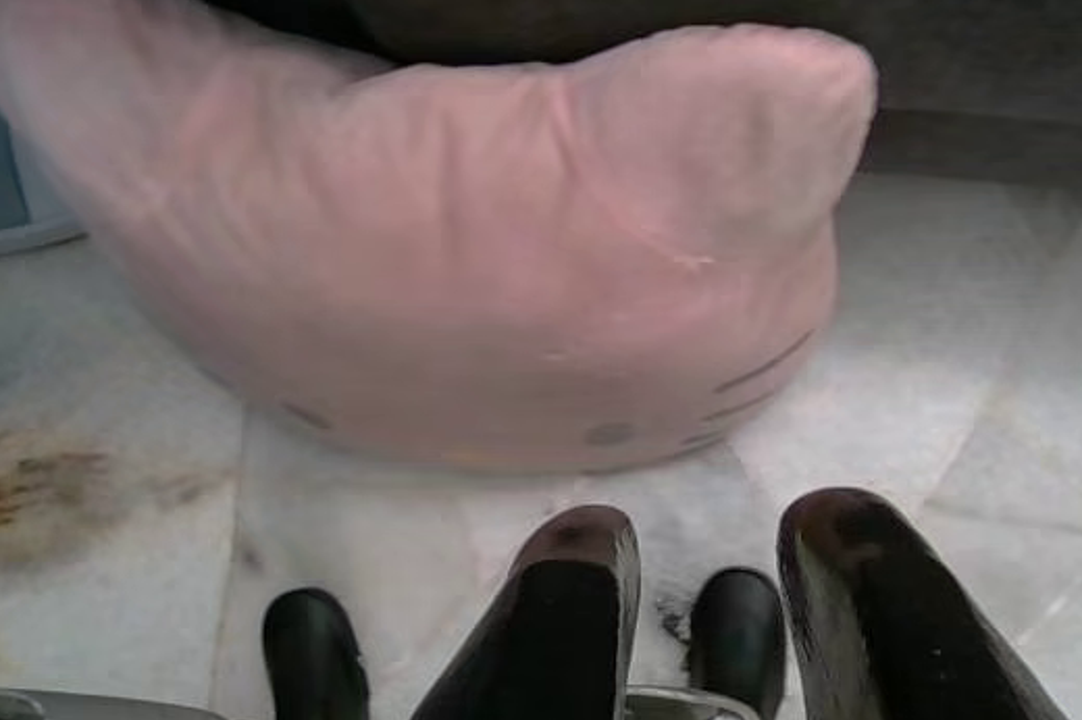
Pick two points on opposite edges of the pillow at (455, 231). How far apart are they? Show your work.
Actual size ≈ 39.6 cm
Endpoints: (68, 198), (835, 265)
Apparent size = √((835 - 68)² + (265 - 198)²) = 770 px
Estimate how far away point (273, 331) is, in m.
0.439
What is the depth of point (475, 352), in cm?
42.6
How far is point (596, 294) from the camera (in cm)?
39.5
